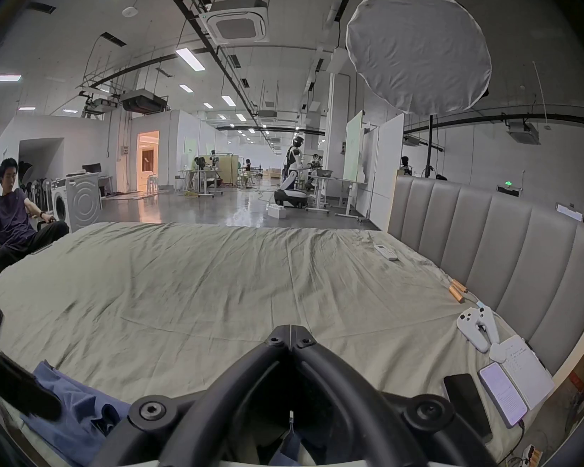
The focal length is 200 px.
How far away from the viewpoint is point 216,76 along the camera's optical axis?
5.205 metres

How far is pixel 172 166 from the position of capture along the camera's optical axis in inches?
236.25

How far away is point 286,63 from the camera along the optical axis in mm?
5122

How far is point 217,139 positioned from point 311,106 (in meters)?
3.776

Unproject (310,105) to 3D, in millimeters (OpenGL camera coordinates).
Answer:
(678, 4755, -6509)

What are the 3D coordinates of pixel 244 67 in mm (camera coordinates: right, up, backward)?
(-1659, 5859, -5406)

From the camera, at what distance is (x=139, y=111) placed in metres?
4.829

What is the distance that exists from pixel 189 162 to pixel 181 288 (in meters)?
7.637

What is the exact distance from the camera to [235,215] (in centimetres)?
364.0

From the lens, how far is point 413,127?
750.6 centimetres

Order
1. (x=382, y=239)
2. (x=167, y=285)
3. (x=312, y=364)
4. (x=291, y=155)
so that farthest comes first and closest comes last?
(x=291, y=155), (x=382, y=239), (x=167, y=285), (x=312, y=364)

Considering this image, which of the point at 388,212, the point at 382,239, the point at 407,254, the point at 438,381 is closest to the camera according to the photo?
the point at 438,381

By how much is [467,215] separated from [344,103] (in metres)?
6.132

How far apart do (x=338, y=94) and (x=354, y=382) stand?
6785 millimetres

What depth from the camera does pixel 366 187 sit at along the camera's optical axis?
3.722m

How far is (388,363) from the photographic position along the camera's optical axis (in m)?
0.292

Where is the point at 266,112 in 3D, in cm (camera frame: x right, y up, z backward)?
(-97.3, 469.2, -691.8)

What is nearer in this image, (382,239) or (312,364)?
(312,364)

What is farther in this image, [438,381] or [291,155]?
[291,155]

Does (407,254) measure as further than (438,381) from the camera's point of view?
Yes

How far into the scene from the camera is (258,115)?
22.731 feet

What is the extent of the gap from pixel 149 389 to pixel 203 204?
4.638m

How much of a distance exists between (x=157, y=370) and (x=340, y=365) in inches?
13.63
